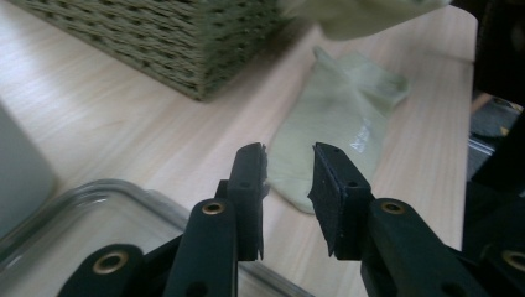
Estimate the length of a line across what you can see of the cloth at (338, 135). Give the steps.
Physical size ~ 7.4 cm
Edge pixels: (291, 114), (379, 155)
Size in the image = sqrt((379 - 291)**2 + (155 - 114)**2) = 97 px
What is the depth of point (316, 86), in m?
0.240
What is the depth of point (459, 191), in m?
0.195
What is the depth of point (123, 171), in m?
0.167
